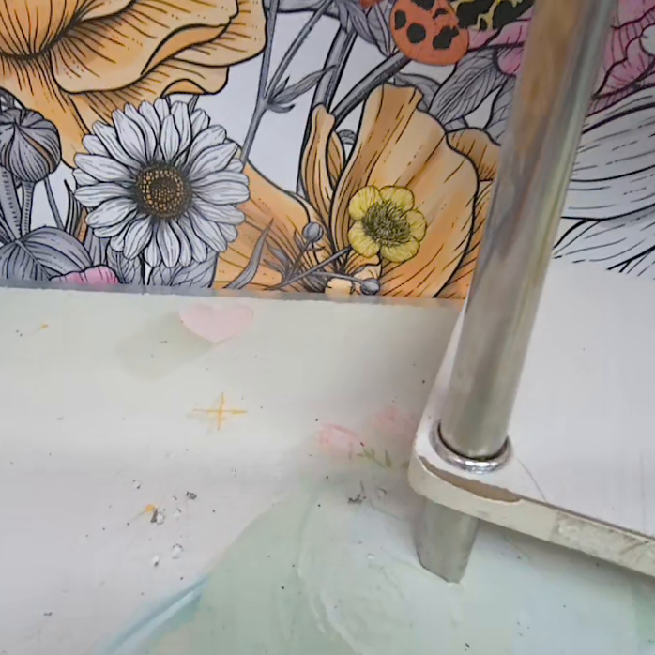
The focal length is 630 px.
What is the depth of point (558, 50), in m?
0.165
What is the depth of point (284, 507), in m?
0.306
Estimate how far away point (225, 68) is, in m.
0.426
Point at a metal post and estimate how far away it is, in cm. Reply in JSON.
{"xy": [549, 80], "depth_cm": 16.8}
